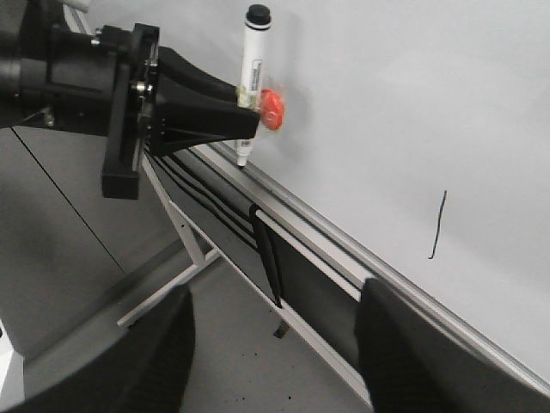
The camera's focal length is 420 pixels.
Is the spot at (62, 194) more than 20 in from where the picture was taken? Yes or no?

Yes

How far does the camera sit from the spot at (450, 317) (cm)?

33.8 cm

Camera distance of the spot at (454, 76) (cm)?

21.2 cm

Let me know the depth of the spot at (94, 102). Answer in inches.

9.3 in

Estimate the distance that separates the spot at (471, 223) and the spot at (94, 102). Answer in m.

0.233 m

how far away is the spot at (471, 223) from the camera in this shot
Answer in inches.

10.3 in

